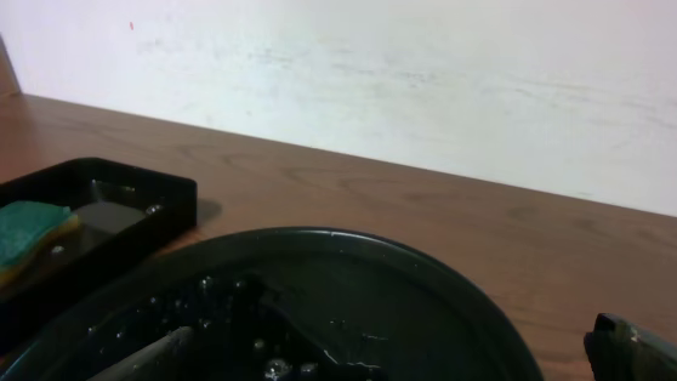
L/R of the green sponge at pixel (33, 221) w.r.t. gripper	left
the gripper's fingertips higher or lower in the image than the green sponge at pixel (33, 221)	lower
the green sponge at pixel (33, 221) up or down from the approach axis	down
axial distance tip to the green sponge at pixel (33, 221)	265 mm
